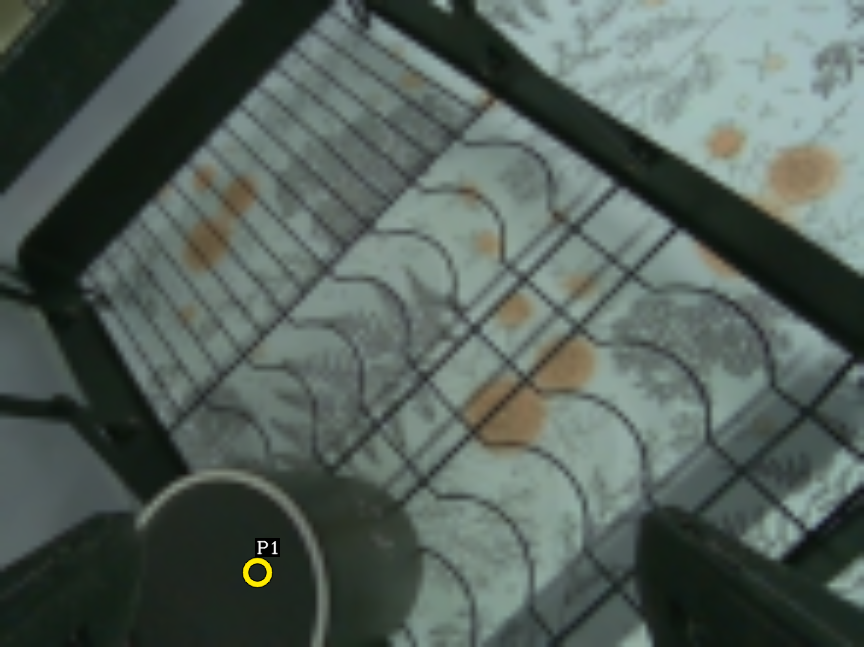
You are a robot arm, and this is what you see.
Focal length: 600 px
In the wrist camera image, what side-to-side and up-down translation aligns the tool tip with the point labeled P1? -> Left 0.04 metres, down 0.08 metres
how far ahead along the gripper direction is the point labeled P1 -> 0.07 metres
